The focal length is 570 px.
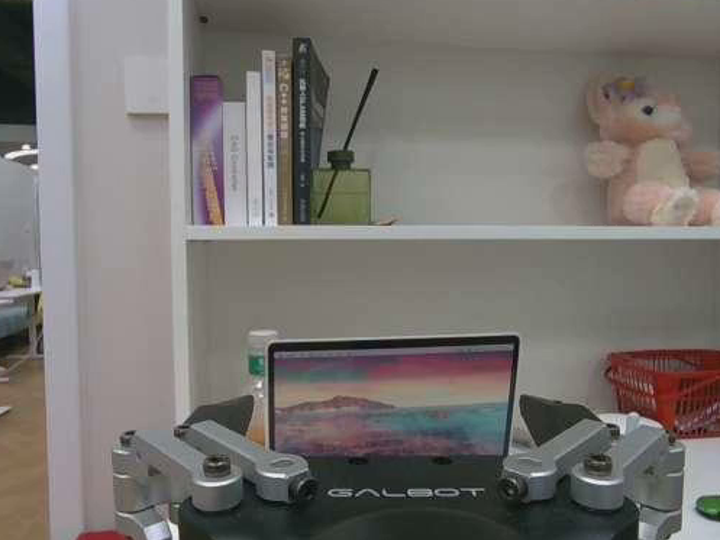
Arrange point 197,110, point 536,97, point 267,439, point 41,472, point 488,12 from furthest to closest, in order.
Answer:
point 41,472
point 536,97
point 488,12
point 197,110
point 267,439

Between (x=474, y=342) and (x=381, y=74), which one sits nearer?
(x=474, y=342)

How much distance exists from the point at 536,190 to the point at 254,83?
21.69 inches

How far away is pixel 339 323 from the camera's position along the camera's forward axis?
1003mm

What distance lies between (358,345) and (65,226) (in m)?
0.573

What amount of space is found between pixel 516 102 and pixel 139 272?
72.5cm

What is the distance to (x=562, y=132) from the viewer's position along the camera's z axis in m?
1.050

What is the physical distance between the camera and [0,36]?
4.233 metres

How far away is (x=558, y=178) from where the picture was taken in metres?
1.052

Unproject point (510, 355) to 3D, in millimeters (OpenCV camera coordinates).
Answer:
(182, 103, 690)

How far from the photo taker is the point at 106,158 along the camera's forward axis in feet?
3.079

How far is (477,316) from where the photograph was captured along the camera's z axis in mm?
1040

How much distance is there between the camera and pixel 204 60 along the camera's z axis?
93.5 centimetres

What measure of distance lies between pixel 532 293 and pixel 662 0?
1.657 feet

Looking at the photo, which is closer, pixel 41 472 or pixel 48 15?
pixel 48 15

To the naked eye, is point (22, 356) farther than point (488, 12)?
Yes

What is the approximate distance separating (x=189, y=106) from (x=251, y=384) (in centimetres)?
38.1

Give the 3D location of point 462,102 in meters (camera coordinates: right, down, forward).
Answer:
(0.183, -0.299, 1.017)

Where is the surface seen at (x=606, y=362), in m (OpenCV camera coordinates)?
(0.469, 0.177, 1.085)

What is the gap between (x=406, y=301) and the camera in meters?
1.019

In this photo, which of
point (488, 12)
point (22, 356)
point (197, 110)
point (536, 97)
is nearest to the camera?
point (197, 110)

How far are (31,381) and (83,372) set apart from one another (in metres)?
3.980

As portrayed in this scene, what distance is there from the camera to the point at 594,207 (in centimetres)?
106.6
